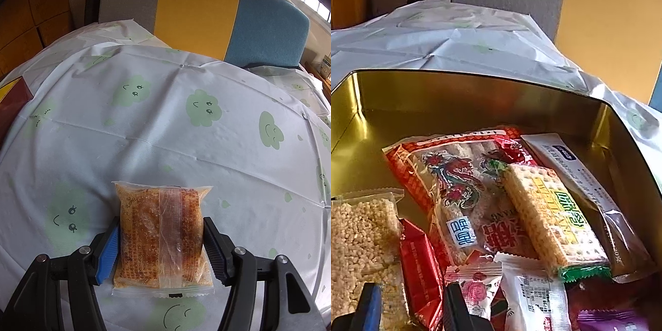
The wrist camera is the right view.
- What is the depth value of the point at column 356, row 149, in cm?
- about 25.5 cm
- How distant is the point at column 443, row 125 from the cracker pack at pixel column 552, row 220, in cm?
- about 16.5 cm
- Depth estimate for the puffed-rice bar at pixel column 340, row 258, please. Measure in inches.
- about 5.8 in
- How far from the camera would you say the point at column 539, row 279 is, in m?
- about 0.164 m
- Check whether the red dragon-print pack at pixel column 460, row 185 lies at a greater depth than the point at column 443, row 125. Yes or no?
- no
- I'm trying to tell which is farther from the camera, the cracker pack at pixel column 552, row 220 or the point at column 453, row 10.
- the point at column 453, row 10
